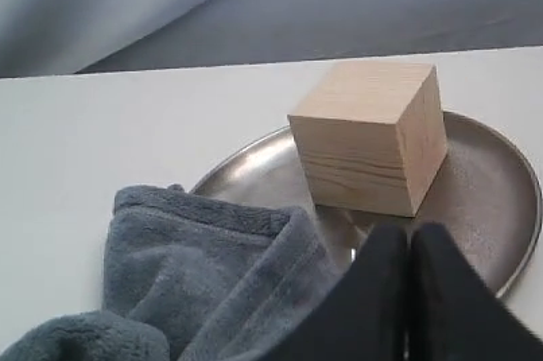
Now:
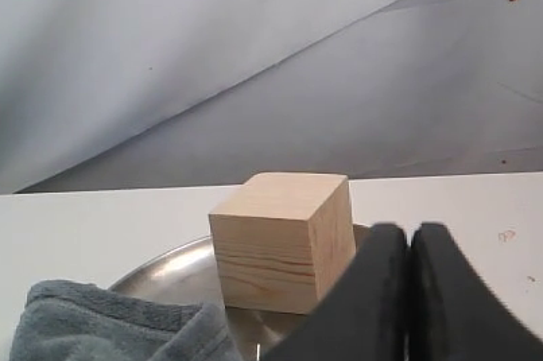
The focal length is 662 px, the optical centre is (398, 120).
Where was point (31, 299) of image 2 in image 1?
[118, 207]
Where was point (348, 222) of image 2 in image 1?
[437, 116]
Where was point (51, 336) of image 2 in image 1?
[142, 246]
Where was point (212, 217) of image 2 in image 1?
[292, 119]
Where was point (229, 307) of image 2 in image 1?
[319, 206]
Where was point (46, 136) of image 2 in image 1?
[119, 3]
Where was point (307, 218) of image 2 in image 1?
[395, 122]
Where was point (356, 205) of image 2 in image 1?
[443, 84]
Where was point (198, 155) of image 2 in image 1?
[272, 18]
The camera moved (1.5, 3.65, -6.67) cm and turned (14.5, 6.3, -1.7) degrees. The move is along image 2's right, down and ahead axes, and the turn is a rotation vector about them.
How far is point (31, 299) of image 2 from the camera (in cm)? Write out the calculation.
In image 1: (118, 207)
Lens distortion: small
With the camera's turn undone = (118, 207) rotated by (-14.5, -6.3, 1.7) degrees = (-2, 387)
Disparity in y = 387 - 299 = 88 px
Pixels from centre = 387 - 120 = 267 px
Depth = (focal length * move down - pixels from centre * move ahead) / disparity = (662 * 3.65 - 267 * (-6.67)) / 88 = (2416.3 - (-1780.89)) / 88 = 4197.19 / 88 = 47.7 cm
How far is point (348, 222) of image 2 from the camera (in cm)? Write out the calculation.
In image 1: (437, 116)
Lens distortion: small
With the camera's turn undone = (437, 116) rotated by (-14.5, -6.3, 1.7) degrees = (361, 287)
Disparity in y = 287 - 222 = 65 px
Pixels from centre = 287 - 120 = 167 px
Depth = (focal length * move down - pixels from centre * move ahead) / disparity = (662 * 3.65 - 167 * (-6.67)) / 65 = (2416.3 - (-1113.89)) / 65 = 3530.19 / 65 = 54.3 cm
